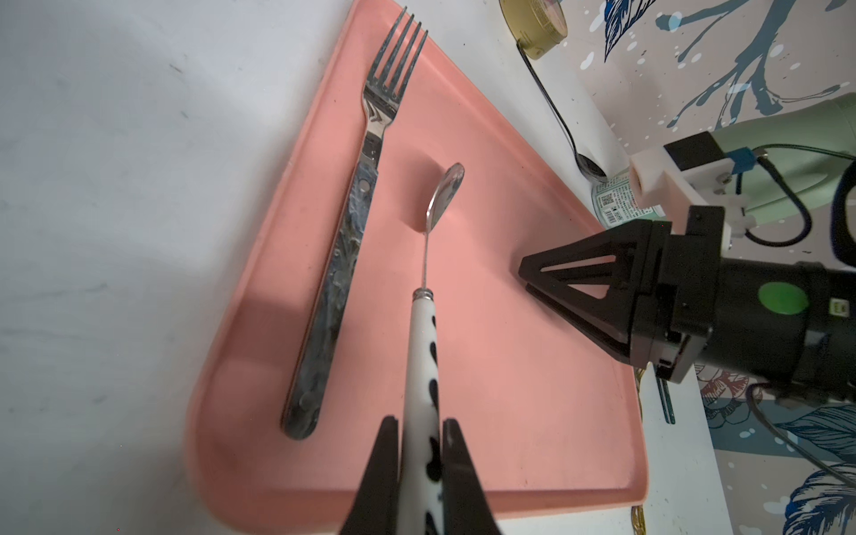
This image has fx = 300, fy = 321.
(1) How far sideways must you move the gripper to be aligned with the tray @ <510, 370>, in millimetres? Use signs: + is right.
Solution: +59
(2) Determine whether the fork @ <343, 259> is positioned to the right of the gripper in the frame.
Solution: Nope
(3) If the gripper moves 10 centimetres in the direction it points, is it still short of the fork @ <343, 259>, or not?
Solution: Nope
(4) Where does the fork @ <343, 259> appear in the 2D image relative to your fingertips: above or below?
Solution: Above
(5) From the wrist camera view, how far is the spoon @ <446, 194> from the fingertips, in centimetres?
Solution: 12.0
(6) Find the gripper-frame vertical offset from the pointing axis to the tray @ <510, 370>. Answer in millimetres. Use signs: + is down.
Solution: +65
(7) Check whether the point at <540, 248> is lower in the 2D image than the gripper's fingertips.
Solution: Nope
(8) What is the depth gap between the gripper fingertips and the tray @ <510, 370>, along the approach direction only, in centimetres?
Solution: 8.7
